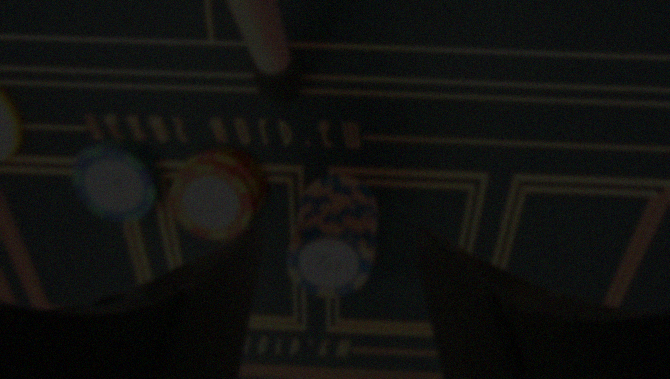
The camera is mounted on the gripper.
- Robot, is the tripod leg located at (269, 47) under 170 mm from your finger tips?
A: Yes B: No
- A
